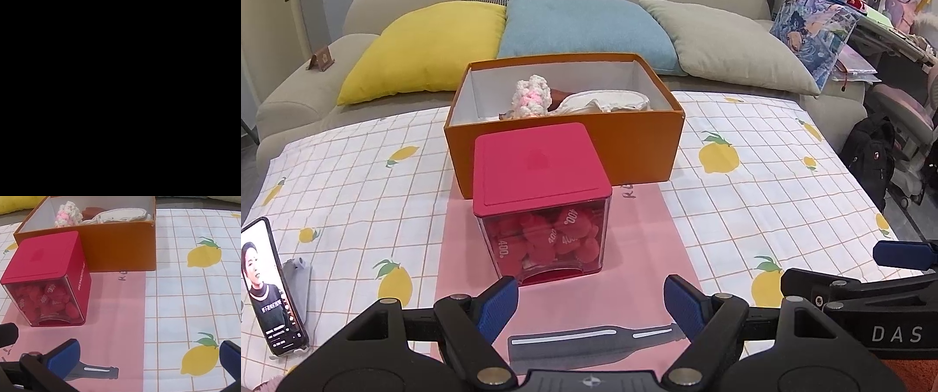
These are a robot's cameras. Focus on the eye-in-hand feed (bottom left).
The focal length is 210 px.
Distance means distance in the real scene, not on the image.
**how far is it the spot at pixel (16, 303) to the spot at pixel (60, 334)**
9cm

**how far away is the spot at pixel (167, 215) from the spot at pixel (198, 390)**
48cm

**If I'm looking through this camera, how far away is the spot at pixel (20, 328)?**
39cm

**Where along the depth axis is the spot at pixel (167, 215), counting from the camera?**
58cm

**For this image, determine the depth of the spot at pixel (60, 334).**
37cm

**is the spot at pixel (91, 283) behind the spot at pixel (64, 248) depth-wise
Return a boolean.**
True

**Which one is farther, camera-wise: the spot at pixel (16, 303) or the spot at pixel (198, 390)?**
The spot at pixel (16, 303)

**what's the real distance the spot at pixel (64, 248) to the spot at pixel (20, 328)**
18cm

